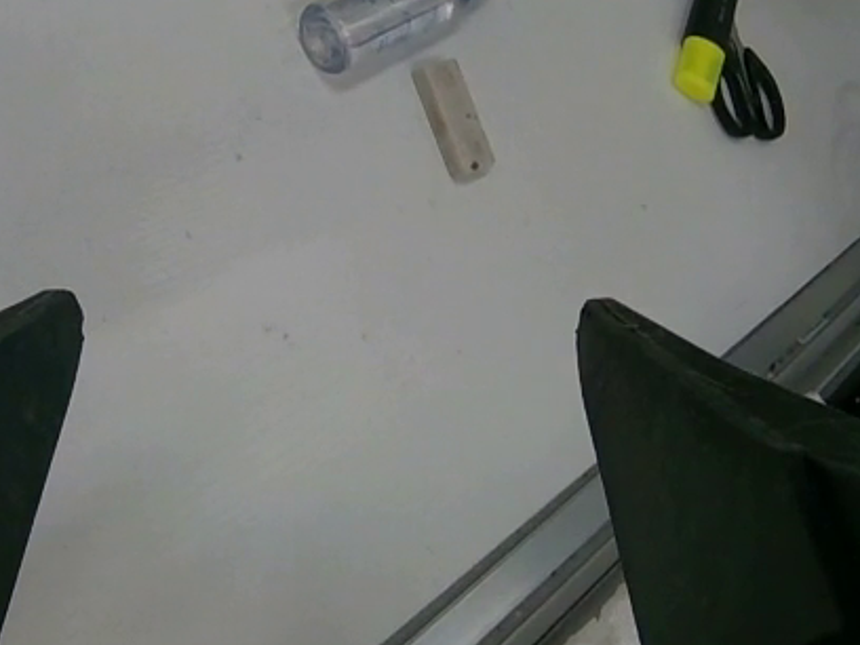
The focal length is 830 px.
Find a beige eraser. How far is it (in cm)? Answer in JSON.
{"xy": [439, 79], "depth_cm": 37.9}
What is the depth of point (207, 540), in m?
0.289
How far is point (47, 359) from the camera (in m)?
0.135
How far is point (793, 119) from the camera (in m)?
0.541
